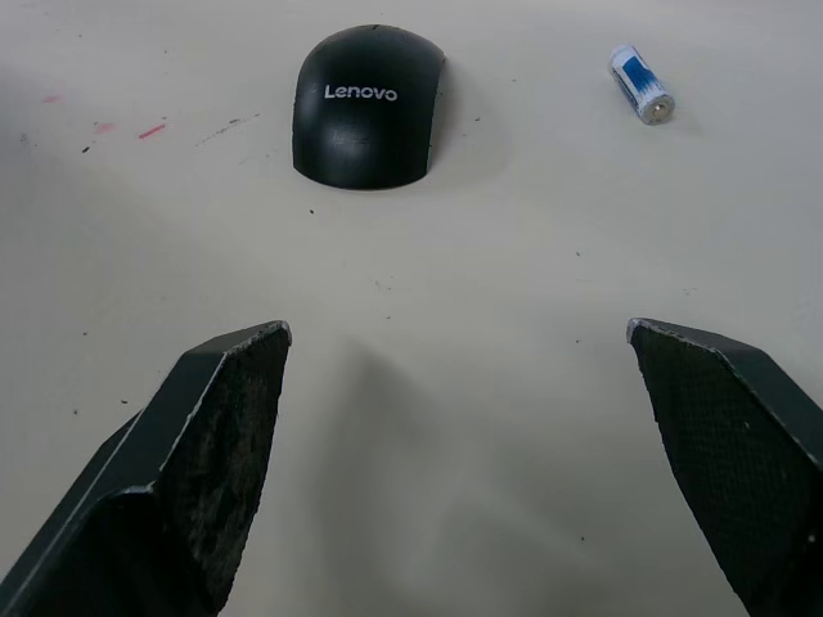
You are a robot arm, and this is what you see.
Ignore everything else; how wide is the glossy black curved mouse cover at x=367, y=84, in mm?
=> ~50 mm.
Depth of the glossy black curved mouse cover at x=367, y=84 from the viewer, in mm?
=> ~177 mm.
Tell me the distance between the battery at x=652, y=103 and the glossy black curved mouse cover at x=367, y=84. I need it in mm.
=> ~120 mm.
